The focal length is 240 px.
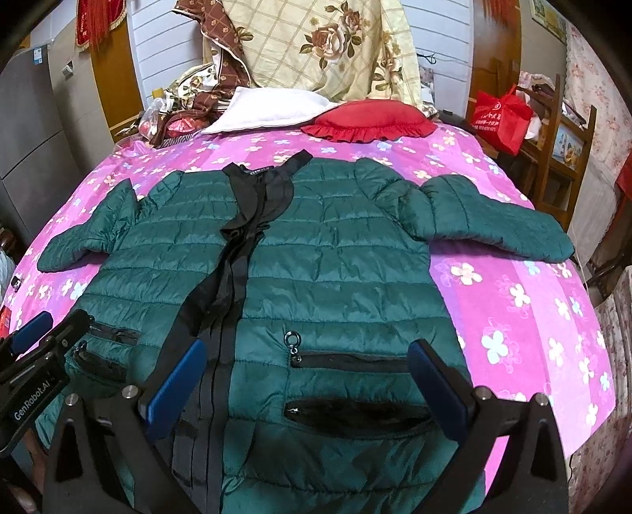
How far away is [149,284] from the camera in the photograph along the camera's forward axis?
0.788 ft

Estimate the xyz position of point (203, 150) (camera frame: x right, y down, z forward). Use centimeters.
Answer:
(-29.7, -35.1, 60.0)

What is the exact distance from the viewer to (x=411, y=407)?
0.482ft

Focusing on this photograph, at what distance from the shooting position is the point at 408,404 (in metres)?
0.149

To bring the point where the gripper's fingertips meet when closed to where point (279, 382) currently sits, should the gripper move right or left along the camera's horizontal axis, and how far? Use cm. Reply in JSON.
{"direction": "left", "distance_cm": 2.1}

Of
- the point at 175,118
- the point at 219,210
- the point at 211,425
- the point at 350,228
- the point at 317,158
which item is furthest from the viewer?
the point at 175,118

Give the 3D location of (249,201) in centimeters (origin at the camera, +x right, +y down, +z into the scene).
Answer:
(-8.1, -10.1, 33.6)

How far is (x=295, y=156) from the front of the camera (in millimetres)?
400

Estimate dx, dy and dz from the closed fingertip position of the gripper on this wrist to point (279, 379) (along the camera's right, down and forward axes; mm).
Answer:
(-21, 47, 42)

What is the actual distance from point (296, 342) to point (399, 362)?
86mm

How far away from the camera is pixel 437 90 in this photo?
818 millimetres

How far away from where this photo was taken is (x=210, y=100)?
742 millimetres

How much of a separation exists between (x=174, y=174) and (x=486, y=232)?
1.749 ft

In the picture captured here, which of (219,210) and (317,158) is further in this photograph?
(317,158)

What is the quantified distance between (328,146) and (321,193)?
270 mm

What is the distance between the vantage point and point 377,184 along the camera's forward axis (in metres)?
0.336

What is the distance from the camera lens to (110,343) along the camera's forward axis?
19.0cm

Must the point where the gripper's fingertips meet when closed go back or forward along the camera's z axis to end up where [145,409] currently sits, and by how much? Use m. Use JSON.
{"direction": "back", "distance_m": 0.073}

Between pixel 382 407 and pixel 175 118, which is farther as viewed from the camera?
pixel 175 118

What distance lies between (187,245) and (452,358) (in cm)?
31.7

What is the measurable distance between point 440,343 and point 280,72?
3.669 ft

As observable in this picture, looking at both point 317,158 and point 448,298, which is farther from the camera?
point 317,158

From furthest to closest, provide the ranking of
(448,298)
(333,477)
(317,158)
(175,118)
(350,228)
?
(175,118) > (317,158) > (350,228) > (448,298) > (333,477)

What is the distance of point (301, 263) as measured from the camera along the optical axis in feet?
0.825

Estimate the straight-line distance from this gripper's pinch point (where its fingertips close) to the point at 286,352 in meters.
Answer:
0.067

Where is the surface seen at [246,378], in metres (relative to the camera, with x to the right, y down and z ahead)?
(-0.045, 0.083, 0.170)

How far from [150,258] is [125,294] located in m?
0.060
